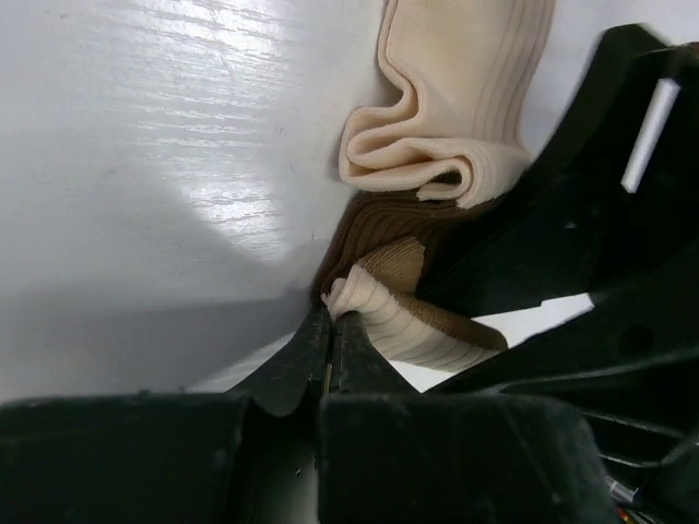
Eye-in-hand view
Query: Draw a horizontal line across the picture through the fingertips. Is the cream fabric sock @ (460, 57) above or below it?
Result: above
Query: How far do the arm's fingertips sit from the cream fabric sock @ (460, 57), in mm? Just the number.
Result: 98
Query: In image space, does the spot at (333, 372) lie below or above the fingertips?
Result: below
